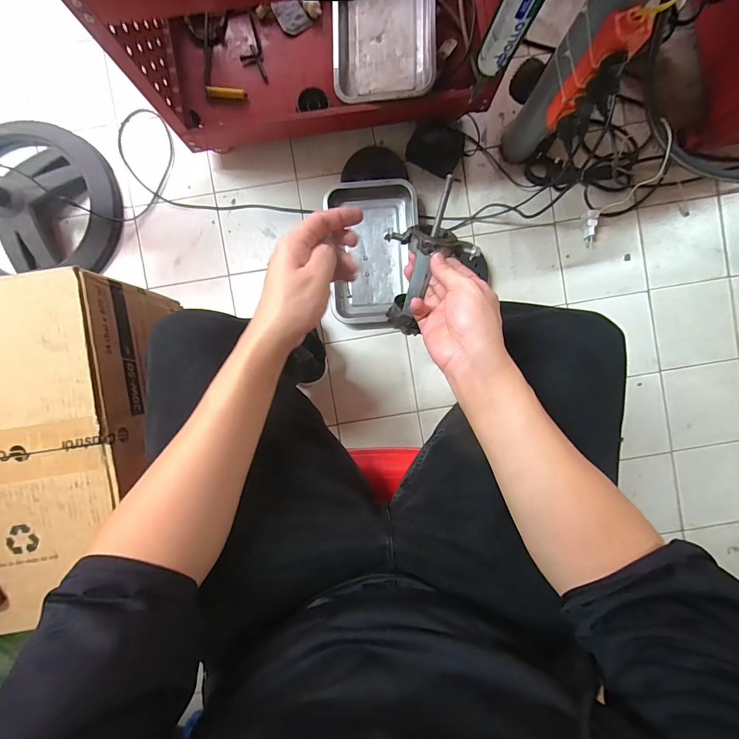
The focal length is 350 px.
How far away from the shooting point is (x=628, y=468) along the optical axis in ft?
2.88

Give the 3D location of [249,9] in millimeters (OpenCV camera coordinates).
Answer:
(-266, -803, 805)

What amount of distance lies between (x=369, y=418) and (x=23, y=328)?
648mm

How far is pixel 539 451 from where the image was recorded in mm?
278

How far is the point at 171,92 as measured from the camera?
0.74 m

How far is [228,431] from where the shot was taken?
0.906ft

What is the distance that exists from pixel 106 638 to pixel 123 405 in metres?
0.30

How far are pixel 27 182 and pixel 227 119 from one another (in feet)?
1.51

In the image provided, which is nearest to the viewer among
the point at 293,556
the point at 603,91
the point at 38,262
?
the point at 293,556

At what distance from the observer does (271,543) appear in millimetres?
320

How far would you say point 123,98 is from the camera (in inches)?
35.31

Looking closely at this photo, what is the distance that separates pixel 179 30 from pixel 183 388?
92.0 centimetres

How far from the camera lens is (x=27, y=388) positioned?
0.41 meters

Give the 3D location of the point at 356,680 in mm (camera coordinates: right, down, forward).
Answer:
(-8, 210, 238)

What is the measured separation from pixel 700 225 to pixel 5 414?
1382 mm

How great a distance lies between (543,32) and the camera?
0.88 meters

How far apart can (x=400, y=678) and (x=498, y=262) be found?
0.84 meters

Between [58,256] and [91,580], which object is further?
[58,256]

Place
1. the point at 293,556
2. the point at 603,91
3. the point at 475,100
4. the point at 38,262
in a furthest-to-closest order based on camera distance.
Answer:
the point at 38,262 > the point at 475,100 > the point at 603,91 > the point at 293,556

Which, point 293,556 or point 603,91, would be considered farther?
point 603,91

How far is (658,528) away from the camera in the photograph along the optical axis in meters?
0.88

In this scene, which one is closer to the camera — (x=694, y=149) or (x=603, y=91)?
(x=603, y=91)

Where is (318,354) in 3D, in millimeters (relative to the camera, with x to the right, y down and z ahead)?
(-106, -30, 741)
